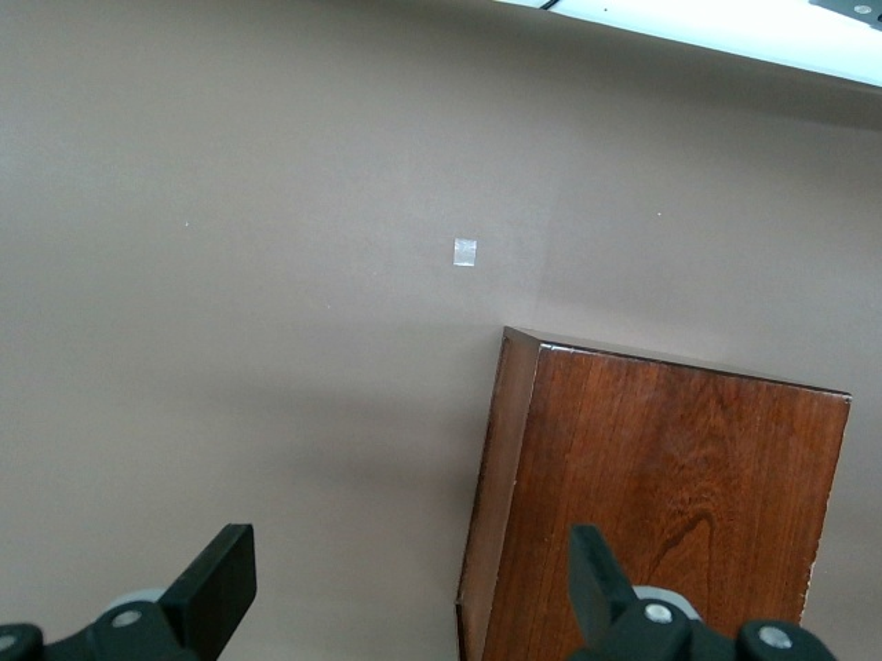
How far ahead of the fingertips is the wooden box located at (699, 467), measured along the gripper's pointing direction?
Answer: 25.5 centimeters
